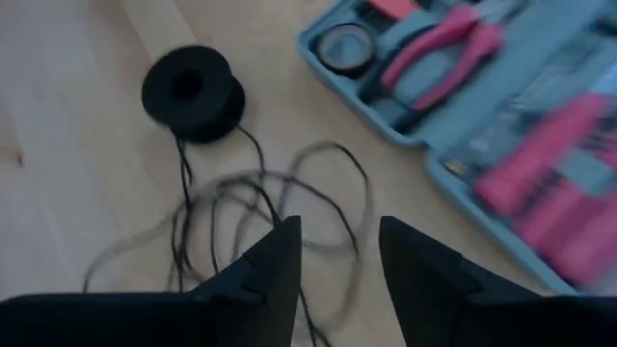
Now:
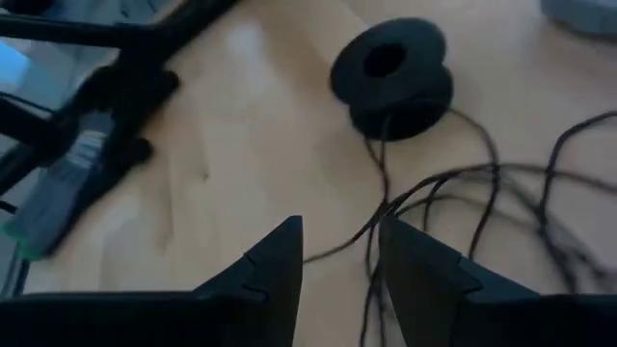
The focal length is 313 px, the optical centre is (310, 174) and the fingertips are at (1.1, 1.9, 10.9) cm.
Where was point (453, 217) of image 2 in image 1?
[231, 212]
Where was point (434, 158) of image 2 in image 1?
[225, 161]
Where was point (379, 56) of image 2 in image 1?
[182, 81]
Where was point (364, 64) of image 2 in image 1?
[171, 85]
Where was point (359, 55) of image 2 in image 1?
[166, 76]
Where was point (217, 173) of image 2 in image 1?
[33, 158]
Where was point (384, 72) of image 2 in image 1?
[187, 95]
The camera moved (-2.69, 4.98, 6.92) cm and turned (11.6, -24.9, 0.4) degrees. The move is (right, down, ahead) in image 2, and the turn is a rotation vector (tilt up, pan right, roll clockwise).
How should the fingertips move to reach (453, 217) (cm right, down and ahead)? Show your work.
Match in image 1: (231, 212)
Lens distortion: small
Without the rotation = (231, 212) rotated by (-11.6, 24.9, -0.4) degrees = (370, 279)
Parallax in x = 370 - 453 = -83 px
Pixels from centre = 370 - 310 = 60 px
Depth = (focal length × move right - pixels from centre × move ahead) / parallax = (313 × (-2.69) - 60 × 6.92) / (-83) = (-841.97 - 415.2) / (-83) = -1257.17 / (-83) = 15.1 cm
Right of the camera = (x - centre x) × depth / focal length = (453 - 310) × 15.1 / 313 = 6.9 cm
Down from the camera = (y - centre y) × depth / focal length = (217 - 174) × 15.1 / 313 = 2.1 cm
From the fingertips = (right, down, depth) - fingertips = (6.9, 2.1, 15.1) - (1.1, 1.9, 10.9) = (5.8, 0.2, 4.2) cm
If I closed now, would that point be between the fingertips? no
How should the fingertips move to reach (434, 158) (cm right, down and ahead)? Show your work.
Match in image 1: (225, 161)
Lens distortion: small
Without the rotation = (225, 161) rotated by (-11.6, 24.9, -0.4) degrees = (364, 226)
Parallax in x = 364 - 434 = -70 px
Pixels from centre = 364 - 310 = 54 px
Depth = (focal length × move right - pixels from centre × move ahead) / parallax = (313 × (-2.69) - 54 × 6.92) / (-70) = (-841.97 - 373.68) / (-70) = -1215.65 / (-70) = 17.4 cm
Right of the camera = (x - centre x) × depth / focal length = (434 - 310) × 17.4 / 313 = 6.9 cm
Down from the camera = (y - centre y) × depth / focal length = (158 - 174) × 17.4 / 313 = -0.9 cm
From the fingertips = (right, down, depth) - fingertips = (6.9, -0.9, 17.4) - (1.1, 1.9, 10.9) = (5.8, -2.8, 6.5) cm
If I closed now, would that point be between the fingertips? no
